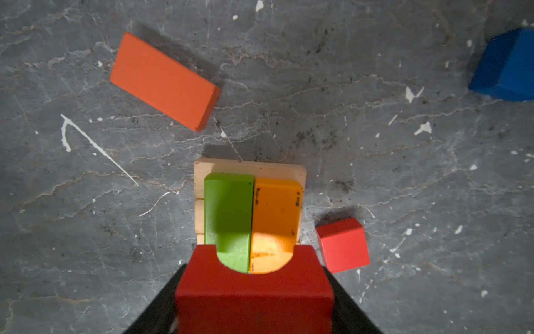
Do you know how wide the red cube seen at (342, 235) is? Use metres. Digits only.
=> 0.031
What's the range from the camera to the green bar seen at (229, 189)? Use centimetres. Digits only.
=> 11.1
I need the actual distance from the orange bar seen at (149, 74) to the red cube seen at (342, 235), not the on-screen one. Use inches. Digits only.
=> 6.3
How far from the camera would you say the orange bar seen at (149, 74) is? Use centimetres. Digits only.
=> 11.4
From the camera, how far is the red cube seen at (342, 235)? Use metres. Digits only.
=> 0.130
